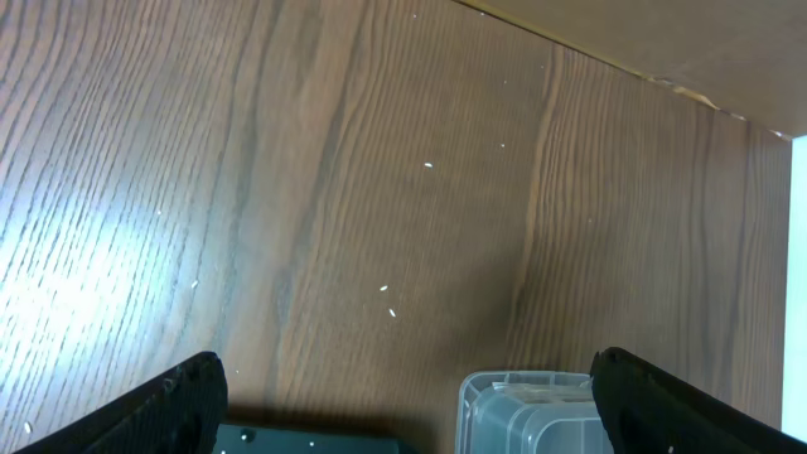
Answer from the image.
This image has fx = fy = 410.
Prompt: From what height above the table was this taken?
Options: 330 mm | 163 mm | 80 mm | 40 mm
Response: 330 mm

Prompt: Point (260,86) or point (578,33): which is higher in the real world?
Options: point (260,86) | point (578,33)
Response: point (578,33)

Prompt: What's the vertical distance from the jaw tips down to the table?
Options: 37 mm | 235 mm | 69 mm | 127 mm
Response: 235 mm

